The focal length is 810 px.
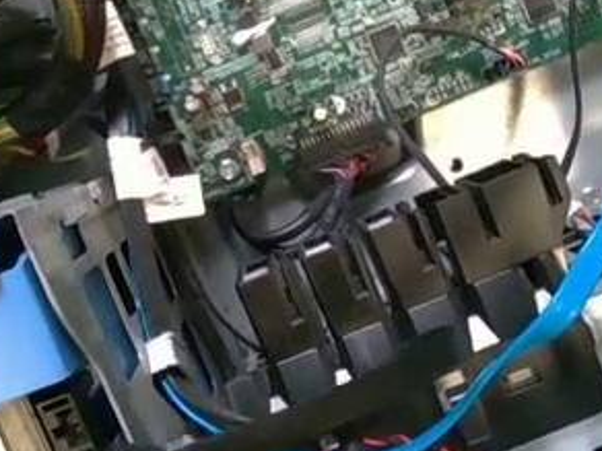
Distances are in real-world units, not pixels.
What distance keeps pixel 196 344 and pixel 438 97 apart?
0.128 m

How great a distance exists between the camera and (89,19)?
0.228m

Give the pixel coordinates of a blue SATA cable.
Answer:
[578,274]

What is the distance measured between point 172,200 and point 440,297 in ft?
0.281

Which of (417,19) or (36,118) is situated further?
(417,19)

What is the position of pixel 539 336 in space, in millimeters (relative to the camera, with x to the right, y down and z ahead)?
(56, 26, 195)

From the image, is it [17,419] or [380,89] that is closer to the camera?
[17,419]

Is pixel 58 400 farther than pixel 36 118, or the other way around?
pixel 36 118

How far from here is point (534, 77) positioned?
1.059 ft

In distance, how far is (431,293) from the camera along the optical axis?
0.240 m

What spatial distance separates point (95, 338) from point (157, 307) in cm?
4.9

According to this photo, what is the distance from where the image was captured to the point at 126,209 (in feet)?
0.796

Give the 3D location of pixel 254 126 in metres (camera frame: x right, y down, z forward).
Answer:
(-0.018, -0.038, 0.306)

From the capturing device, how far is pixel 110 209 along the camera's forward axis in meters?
0.252

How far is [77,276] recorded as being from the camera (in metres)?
0.195

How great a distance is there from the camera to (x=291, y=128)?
306 mm

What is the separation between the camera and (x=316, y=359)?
23.9 cm

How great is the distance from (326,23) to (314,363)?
0.132 metres
